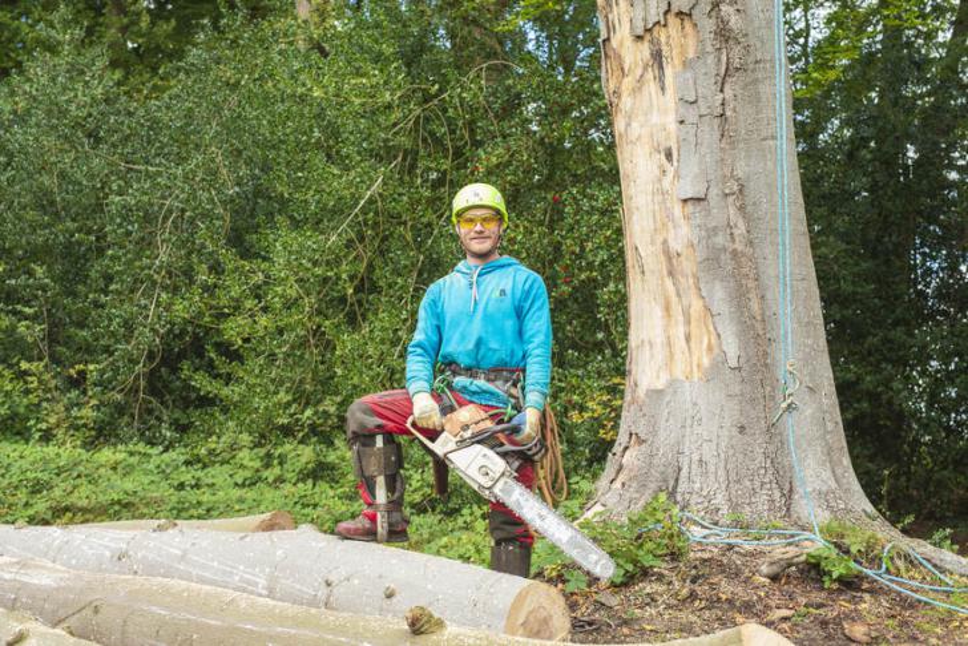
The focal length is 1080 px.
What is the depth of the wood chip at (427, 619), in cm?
328.5
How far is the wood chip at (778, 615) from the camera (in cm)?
448.4
